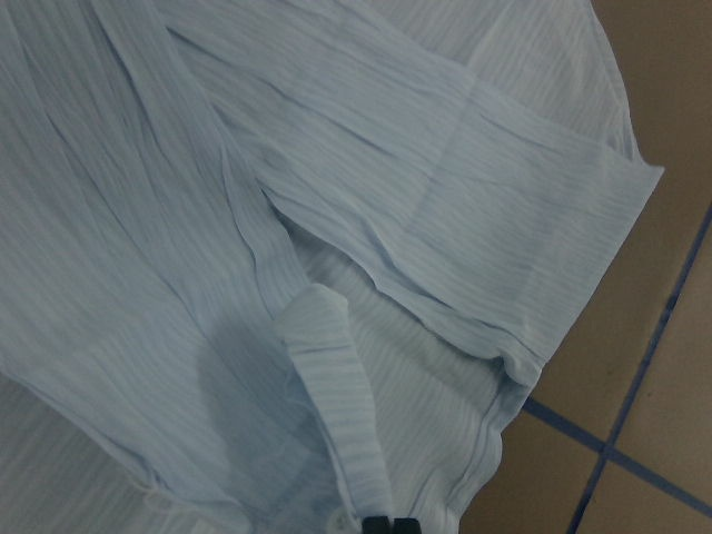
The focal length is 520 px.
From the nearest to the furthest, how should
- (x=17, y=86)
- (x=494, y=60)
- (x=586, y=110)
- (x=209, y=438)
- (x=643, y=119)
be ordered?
(x=17, y=86) → (x=209, y=438) → (x=494, y=60) → (x=586, y=110) → (x=643, y=119)

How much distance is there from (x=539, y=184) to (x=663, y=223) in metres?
0.139

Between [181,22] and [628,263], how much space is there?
33.3 centimetres

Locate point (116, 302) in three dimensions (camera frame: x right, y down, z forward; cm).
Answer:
(-10.2, 1.4, 22.1)

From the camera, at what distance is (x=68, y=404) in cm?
21.4

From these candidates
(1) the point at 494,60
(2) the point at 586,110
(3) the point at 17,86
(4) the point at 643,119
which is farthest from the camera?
(4) the point at 643,119

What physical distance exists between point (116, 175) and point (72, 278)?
46mm

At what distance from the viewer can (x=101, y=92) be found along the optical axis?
21.2 centimetres

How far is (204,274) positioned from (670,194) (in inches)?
14.04

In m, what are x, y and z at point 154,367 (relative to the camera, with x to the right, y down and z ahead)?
(-0.090, 0.043, 0.230)

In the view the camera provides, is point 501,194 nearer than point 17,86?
No

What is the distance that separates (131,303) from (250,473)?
0.101 m

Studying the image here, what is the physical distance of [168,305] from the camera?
0.231 meters

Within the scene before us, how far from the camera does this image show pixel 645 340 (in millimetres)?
398

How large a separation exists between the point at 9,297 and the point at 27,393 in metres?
0.040

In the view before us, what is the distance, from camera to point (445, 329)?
11.79 inches

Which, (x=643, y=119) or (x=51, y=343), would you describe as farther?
(x=643, y=119)

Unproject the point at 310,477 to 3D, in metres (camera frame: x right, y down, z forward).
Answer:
(-0.023, 0.103, 0.257)

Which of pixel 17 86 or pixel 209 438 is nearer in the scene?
pixel 17 86

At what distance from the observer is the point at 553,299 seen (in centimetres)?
33.0

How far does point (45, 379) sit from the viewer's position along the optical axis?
0.689 feet

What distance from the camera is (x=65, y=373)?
0.700 ft

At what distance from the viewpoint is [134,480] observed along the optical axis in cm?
23.0
